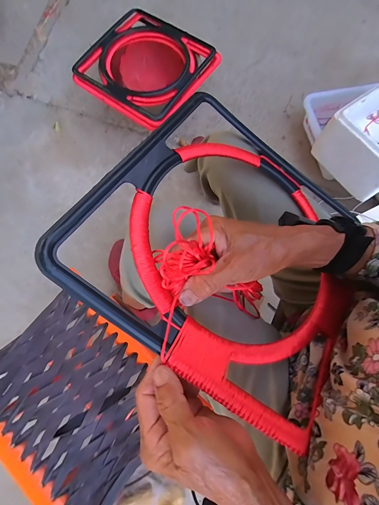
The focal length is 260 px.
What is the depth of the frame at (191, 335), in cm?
31.5
